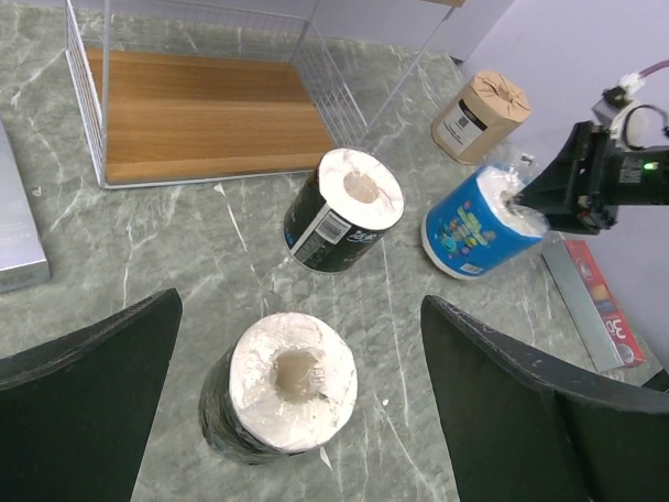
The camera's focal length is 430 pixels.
Q: Which side, right or left, should the arm veer to avoid clipping the grey box at (12, 259)?
A: right
Q: Want the grey box at (12, 259) farther from the image centre? Push it from which side, left or right?
A: right
